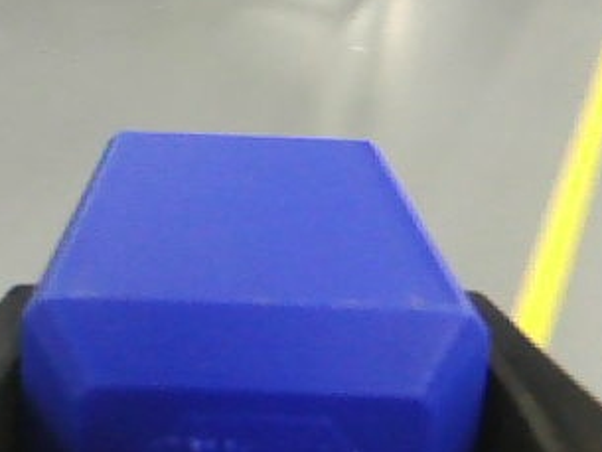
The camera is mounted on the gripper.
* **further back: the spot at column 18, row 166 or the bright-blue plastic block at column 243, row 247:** The spot at column 18, row 166
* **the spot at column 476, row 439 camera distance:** 0.1m
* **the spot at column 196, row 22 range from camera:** 2.6m
